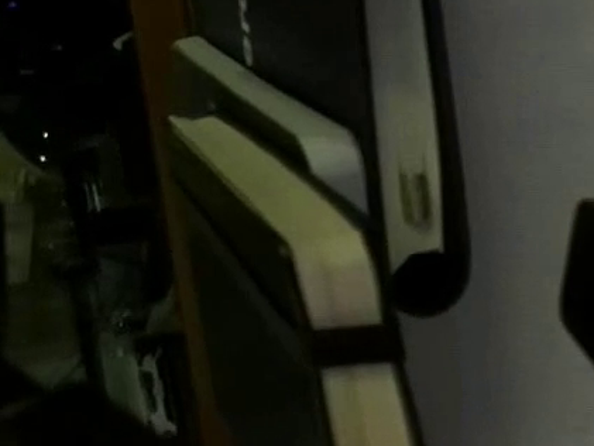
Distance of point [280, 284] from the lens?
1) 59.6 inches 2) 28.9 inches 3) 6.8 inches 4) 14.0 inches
3
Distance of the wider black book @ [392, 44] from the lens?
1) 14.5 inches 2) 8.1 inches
2
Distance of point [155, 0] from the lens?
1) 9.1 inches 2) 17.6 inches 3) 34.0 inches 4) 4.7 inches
2
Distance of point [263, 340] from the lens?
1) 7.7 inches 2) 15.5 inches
1
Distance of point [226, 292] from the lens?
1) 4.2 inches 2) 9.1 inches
2
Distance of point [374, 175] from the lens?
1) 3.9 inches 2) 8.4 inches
2
